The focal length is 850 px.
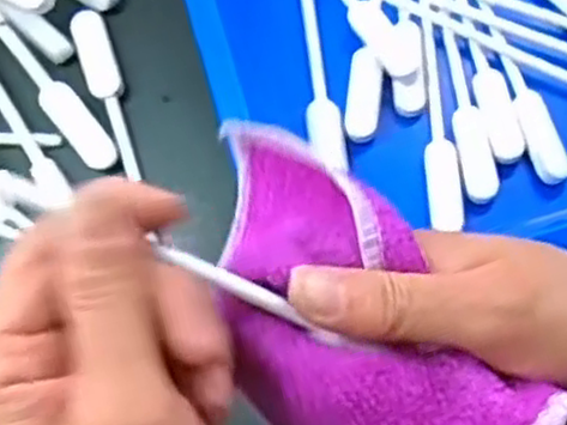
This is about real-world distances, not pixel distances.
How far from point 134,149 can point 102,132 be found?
0.016 meters

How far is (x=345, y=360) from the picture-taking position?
0.240 metres

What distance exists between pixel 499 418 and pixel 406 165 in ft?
0.559

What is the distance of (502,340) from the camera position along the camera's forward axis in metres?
0.238

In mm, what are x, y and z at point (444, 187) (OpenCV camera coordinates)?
(73, -11, 377)

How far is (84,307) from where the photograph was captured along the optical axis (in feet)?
0.741

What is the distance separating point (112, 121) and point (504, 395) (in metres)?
0.241

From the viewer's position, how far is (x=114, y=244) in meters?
0.228

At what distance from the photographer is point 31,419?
0.732 feet

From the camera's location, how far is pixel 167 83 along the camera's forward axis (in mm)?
418

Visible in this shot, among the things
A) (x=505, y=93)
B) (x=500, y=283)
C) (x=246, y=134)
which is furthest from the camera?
(x=505, y=93)

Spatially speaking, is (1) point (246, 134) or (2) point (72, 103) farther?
(2) point (72, 103)

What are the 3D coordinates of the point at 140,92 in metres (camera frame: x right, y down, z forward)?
(-0.067, -0.057, 0.416)

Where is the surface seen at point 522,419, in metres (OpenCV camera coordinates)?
(0.067, 0.058, 0.230)

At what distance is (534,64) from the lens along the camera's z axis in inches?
15.25

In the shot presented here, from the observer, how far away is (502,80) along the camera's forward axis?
0.387 meters

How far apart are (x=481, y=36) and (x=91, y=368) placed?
25.7 centimetres

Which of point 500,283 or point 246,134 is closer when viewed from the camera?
point 500,283

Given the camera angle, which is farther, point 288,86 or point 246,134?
point 288,86

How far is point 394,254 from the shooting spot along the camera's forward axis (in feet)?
0.829

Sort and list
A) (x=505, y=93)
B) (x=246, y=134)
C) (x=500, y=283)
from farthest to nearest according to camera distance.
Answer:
(x=505, y=93) → (x=246, y=134) → (x=500, y=283)

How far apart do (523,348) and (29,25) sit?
0.924ft

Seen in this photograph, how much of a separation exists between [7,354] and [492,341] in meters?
0.131
